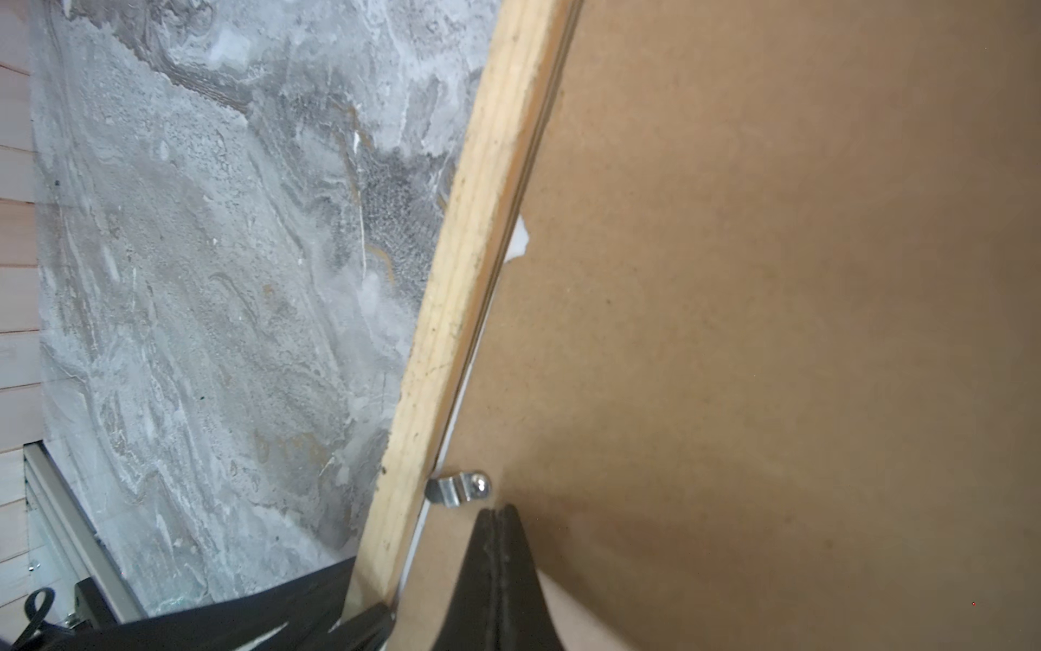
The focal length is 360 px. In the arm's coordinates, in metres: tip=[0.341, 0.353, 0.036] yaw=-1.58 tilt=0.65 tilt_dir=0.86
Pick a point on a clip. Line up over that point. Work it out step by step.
Clip: at (460, 489)
Going straight down, the gripper lands at: (504, 514)
Error right in the picture ≈ -0.013 m
Error up in the picture ≈ 0.004 m
Picture right, in the arm's axes = (cos(yaw), sin(yaw)) = (cos(-1.58), sin(-1.58)) = (-0.009, -1.000)
Picture up, in the arm's axes = (-sin(yaw), cos(yaw)) = (1.000, -0.009)
Move = error right × picture right + error up × picture up = -0.013 × (-0.009, -1.000) + 0.004 × (1.000, -0.009) = (0.004, 0.013) m
Goal = tip + move = (0.341, 0.353) + (0.004, 0.013) = (0.345, 0.366) m
Distance to move = √(0.004² + 0.013²) = 0.014 m
Lined up already (within 0.02 m)? 0.014 < 0.02, so yes
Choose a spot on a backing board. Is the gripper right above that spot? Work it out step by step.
Backing board: at (788, 281)
Going straight down, the gripper lands at: (504, 514)
Error right in the picture ≈ 0.060 m
Error up in the picture ≈ 0.059 m
Picture right, in the arm's axes = (cos(yaw), sin(yaw)) = (cos(-1.58), sin(-1.58)) = (-0.009, -1.000)
Picture up, in the arm's axes = (-sin(yaw), cos(yaw)) = (1.000, -0.009)
Move = error right × picture right + error up × picture up = 0.060 × (-0.009, -1.000) + 0.059 × (1.000, -0.009) = (0.058, -0.061) m
Goal = tip + move = (0.341, 0.353) + (0.058, -0.061) = (0.399, 0.292) m
Distance to move = √(0.058² + (-0.061)²) = 0.084 m
Lined up (within 0.02 m)? 0.084 ≥ 0.02, so no
